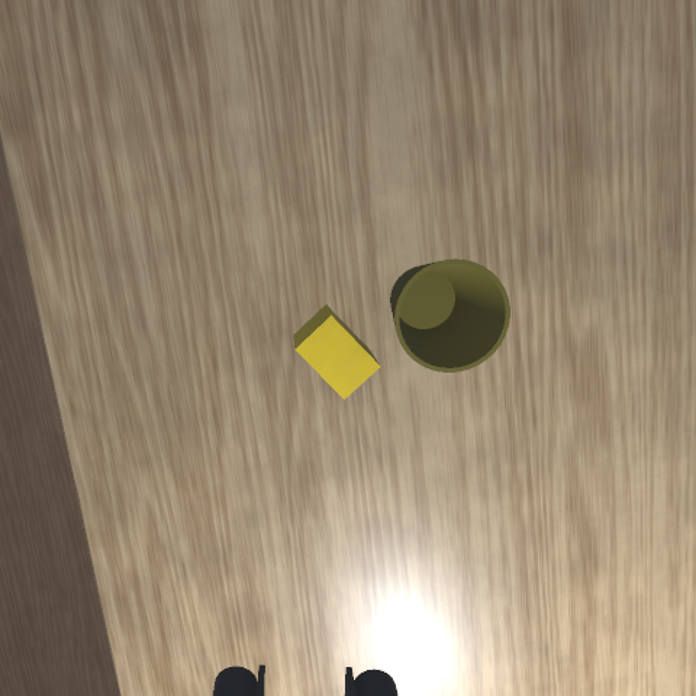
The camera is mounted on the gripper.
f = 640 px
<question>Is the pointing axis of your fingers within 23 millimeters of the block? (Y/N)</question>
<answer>N</answer>
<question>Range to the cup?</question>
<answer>~478 millimeters</answer>
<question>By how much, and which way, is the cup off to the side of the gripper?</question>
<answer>120 millimeters right</answer>
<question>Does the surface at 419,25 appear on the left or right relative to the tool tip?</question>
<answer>Right</answer>
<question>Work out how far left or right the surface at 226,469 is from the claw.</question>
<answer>51 millimeters left</answer>
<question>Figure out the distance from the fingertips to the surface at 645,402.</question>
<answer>~441 millimeters</answer>
